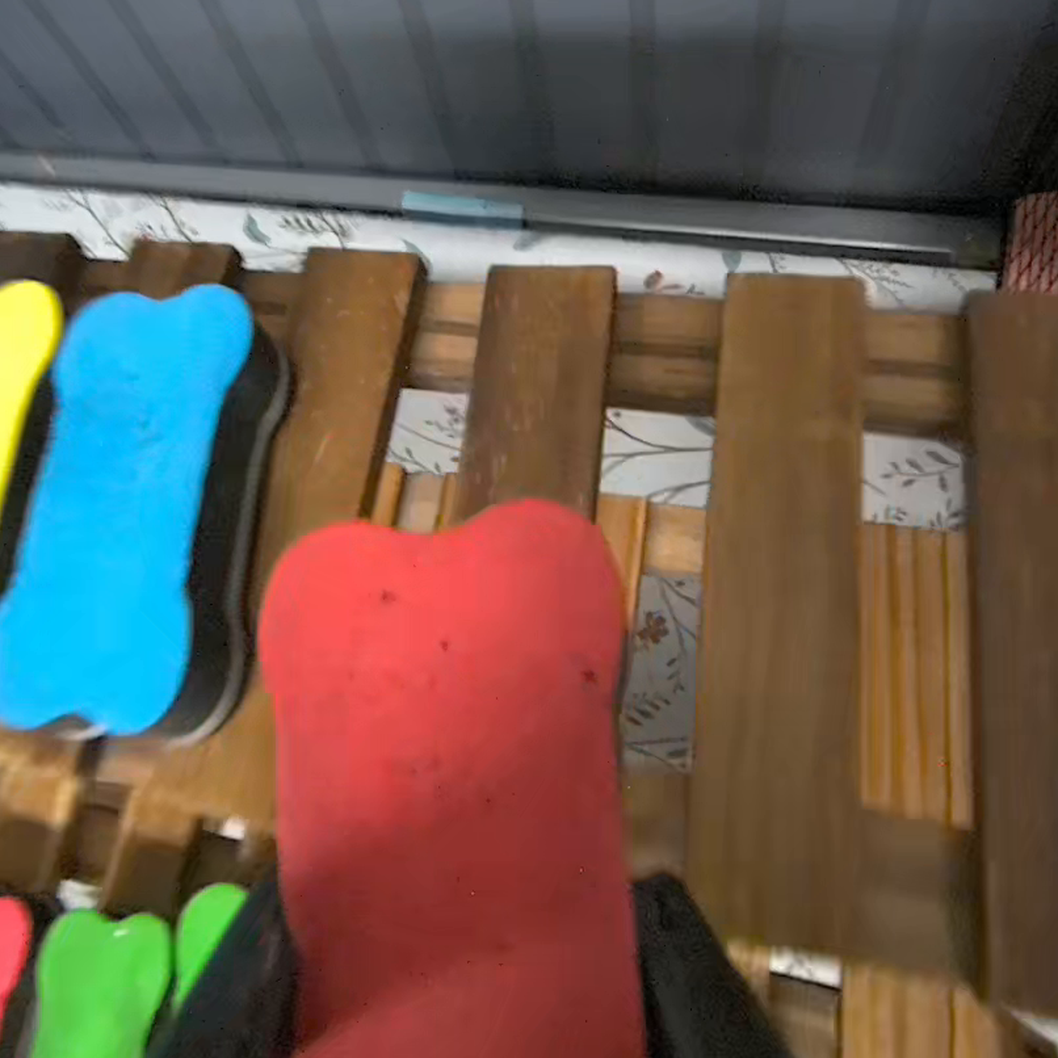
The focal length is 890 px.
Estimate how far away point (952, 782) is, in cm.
13.1
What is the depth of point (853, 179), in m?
0.441
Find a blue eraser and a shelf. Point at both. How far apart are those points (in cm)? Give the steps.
Blue eraser: pixel (129, 515), depth ~ 14.0 cm
Shelf: pixel (786, 529), depth ~ 14.1 cm
Gap across the image ~ 10.4 cm
Depth gap = 14.1 - 14.0 = 0.1 cm
Distance = sqrt(gap across the image**2 + depth gap**2) = sqrt(10.4**2 + 0.1**2) = 10.4 cm
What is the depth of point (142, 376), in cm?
15.1
